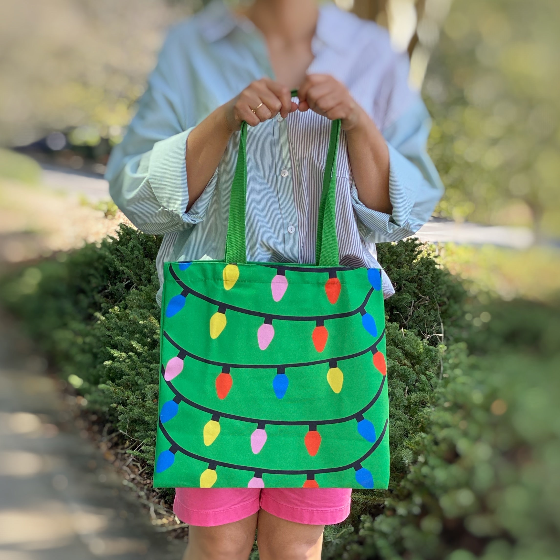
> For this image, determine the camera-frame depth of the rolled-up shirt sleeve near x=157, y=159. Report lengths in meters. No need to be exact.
approximately 1.3m
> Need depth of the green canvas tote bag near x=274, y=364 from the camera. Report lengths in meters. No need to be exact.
approximately 1.4m
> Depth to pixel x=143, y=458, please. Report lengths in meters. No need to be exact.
approximately 1.7m
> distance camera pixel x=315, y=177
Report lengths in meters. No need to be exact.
approximately 1.4m
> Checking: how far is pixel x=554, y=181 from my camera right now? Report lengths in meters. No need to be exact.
approximately 1.3m
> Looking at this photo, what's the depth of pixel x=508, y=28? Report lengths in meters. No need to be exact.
approximately 1.3m
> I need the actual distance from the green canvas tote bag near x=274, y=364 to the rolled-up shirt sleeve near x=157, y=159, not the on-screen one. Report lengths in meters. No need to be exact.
approximately 0.4m
